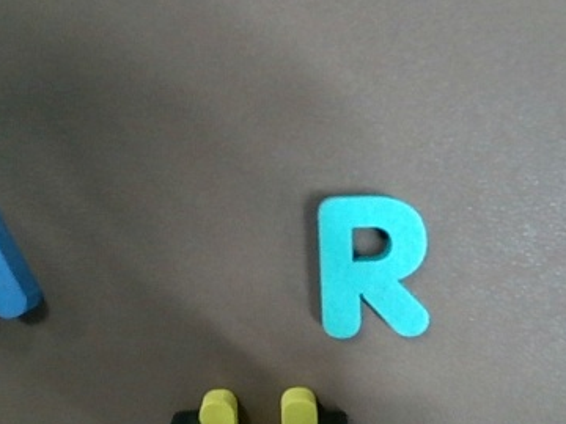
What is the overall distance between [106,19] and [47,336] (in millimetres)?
82

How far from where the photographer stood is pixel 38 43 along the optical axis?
0.15 m

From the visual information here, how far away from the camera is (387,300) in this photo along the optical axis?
14.4 centimetres

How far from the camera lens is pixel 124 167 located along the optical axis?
15.4 cm

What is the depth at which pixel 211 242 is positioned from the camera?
0.503 ft

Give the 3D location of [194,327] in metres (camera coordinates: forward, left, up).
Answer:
(0.155, 0.023, -0.030)

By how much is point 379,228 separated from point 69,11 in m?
0.09

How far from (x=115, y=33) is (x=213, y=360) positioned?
8.5cm

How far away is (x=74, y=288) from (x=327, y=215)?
2.68 inches

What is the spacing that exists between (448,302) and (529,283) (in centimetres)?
2.0

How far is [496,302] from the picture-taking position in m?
0.15

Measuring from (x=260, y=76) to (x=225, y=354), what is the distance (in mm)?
70

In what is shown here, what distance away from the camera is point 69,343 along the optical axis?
15.8 cm

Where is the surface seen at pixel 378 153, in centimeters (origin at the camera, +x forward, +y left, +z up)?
(14.8, -2.3, 1.4)

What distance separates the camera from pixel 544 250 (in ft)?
0.48

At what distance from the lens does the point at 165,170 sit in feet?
0.50

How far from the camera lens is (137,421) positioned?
0.520 feet

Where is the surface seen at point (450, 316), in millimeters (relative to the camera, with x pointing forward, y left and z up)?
(150, -42, -26)
